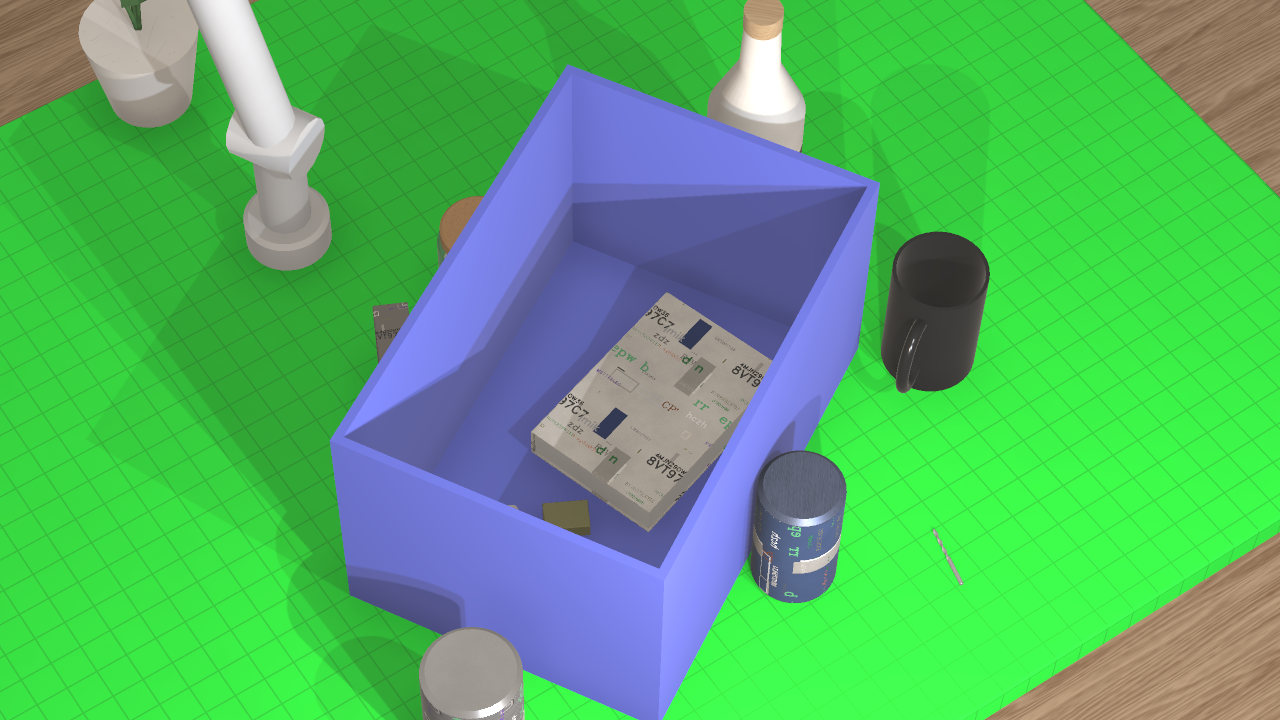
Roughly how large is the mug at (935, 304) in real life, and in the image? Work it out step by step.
Physical size ≈ 13.1 cm
Edges: (924, 390), (946, 232)
Size in the image = sqrt((946 - 924)^2 + (390 - 232)^2) = 160 px
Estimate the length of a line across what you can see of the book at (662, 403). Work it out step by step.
Physical size ≈ 17.5 cm
Edges: (585, 487), (728, 332)
Size in the image = sqrt((728 - 585)^2 + (487 - 332)^2) = 211 px
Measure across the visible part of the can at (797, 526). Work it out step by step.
Physical size ≈ 6.4 cm
Edges: (754, 520), (840, 532)
Size in the image = sqrt((840 - 754)^2 + (532 - 520)^2) = 87 px
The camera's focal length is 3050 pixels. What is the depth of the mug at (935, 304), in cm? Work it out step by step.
Depth = focal length * physical size / size in the image = 3050 * 13.1 / 160 = 249.7 cm
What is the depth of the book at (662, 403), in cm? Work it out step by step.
Depth = focal length * physical size / size in the image = 3050 * 17.5 / 211 = 253.0 cm
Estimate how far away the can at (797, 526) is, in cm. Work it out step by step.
Depth = focal length * physical size / size in the image = 3050 * 6.4 / 87 = 224.4 cm
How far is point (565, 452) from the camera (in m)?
2.366
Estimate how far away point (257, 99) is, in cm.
230.6
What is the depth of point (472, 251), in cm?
227.0
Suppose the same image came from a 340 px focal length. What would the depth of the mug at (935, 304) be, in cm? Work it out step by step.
Depth = focal length * physical size / size in the image = 340 * 13.1 / 160 = 27.8 cm
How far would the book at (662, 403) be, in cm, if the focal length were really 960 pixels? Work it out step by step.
Depth = focal length * physical size / size in the image = 960 * 17.5 / 211 = 79.6 cm
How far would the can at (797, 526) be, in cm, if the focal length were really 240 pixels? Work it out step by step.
Depth = focal length * physical size / size in the image = 240 * 6.4 / 87 = 17.7 cm
